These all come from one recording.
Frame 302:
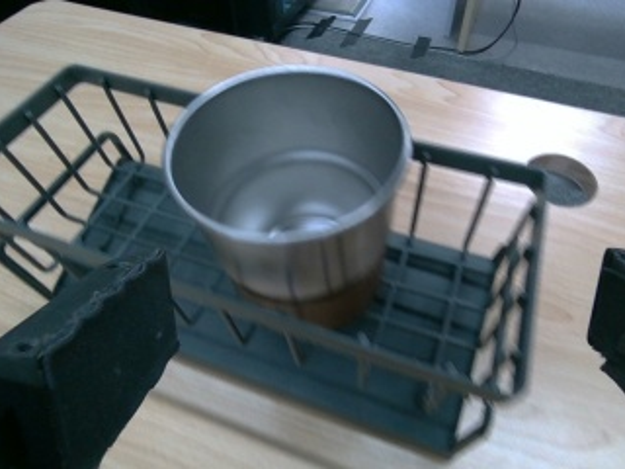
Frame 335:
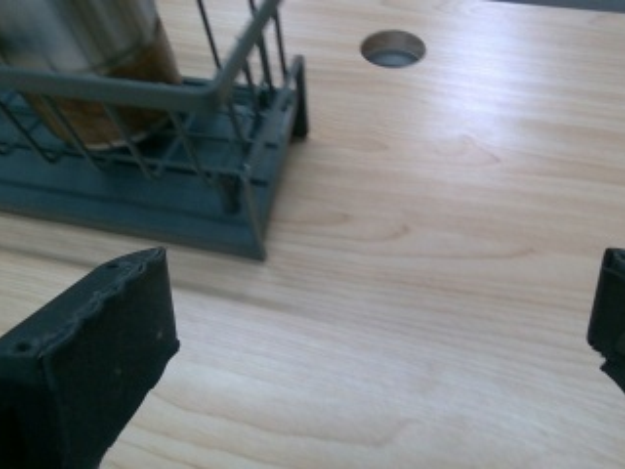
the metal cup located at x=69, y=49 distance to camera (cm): 16.7
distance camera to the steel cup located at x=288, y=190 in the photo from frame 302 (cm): 19.2
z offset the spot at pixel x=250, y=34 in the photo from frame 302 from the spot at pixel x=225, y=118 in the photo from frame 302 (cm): 138.5
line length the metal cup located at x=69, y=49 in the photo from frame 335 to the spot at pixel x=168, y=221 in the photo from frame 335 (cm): 8.9
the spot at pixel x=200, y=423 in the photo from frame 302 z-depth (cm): 21.6
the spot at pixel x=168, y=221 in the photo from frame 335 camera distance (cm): 22.7
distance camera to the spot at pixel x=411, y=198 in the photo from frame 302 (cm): 28.4
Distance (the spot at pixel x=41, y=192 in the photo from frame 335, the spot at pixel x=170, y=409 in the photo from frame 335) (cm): 14.3
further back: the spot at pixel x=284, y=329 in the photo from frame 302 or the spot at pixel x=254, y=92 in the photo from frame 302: spot at pixel x=254, y=92 in the photo from frame 302
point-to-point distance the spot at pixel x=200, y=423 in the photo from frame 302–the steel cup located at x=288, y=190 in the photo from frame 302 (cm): 12.4
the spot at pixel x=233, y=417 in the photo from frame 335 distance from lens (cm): 18.3
